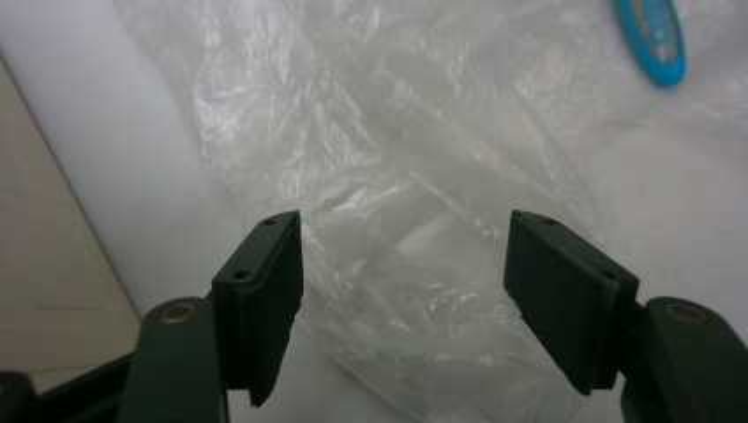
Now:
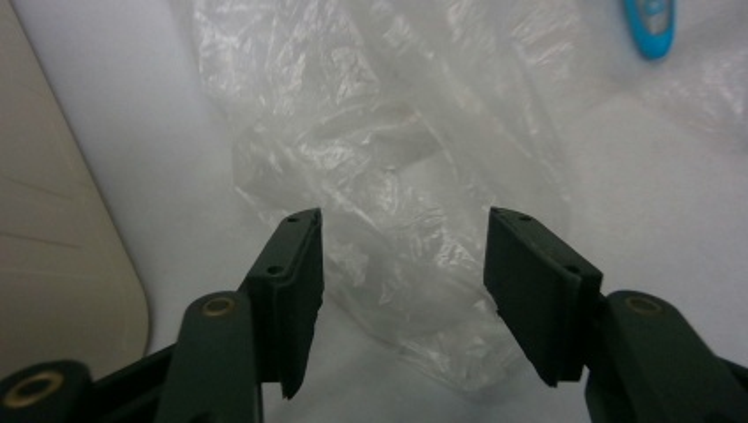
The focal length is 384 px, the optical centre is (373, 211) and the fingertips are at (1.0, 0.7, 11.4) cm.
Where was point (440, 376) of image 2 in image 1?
out of view
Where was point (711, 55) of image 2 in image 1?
[733, 74]
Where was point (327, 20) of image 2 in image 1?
[323, 94]
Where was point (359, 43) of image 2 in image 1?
[356, 114]
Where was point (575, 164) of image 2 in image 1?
[603, 202]
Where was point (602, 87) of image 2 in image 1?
[620, 123]
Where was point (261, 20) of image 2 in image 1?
[259, 98]
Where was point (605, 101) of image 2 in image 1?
[625, 135]
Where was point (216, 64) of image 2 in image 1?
[218, 147]
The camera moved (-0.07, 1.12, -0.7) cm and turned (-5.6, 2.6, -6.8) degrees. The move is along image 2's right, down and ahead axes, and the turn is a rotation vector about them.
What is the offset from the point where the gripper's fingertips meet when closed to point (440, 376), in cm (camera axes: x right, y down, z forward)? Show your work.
Match in image 1: out of view, so can't triangulate
Depth ≈ 12.2 cm
Right of the camera = (x − centre x) × depth / focal length = (440 − 373) × 12.2 / 384 = 2.1 cm
Down from the camera = (y − centre y) × depth / focal length = (376 − 211) × 12.2 / 384 = 5.2 cm
From the fingertips = (right, down, depth) − fingertips = (2.1, 5.2, 12.2) − (1.0, 0.7, 11.4) = (1.1, 4.5, 0.8) cm
Between the fingers? no
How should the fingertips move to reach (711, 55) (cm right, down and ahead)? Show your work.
Match in image 1: (733, 74)
Lens distortion: small
Without the rotation = (733, 74) rotated by (5.6, -2.6, 6.8) degrees = (729, 80)
Parallax in y = 80 − 55 = 25 px
Pixels from centre = 80 − 211 = -131 px
Depth = (focal length × move down − pixels from centre × move ahead) / parallax = (384 × 1.12 − (-131) × (-0.7)) / 25 = (430.08 − 91.7) / 25 = 338.38 / 25 = 13.5 cm
Right of the camera ≈ 12.0 cm
Down from the camera ≈ -5.6 cm
From the fingertips = (right, down, depth) − fingertips = (12.0, -5.6, 13.5) − (1.0, 0.7, 11.4) = (11.0, -6.3, 2.1) cm
Between the fingers? no
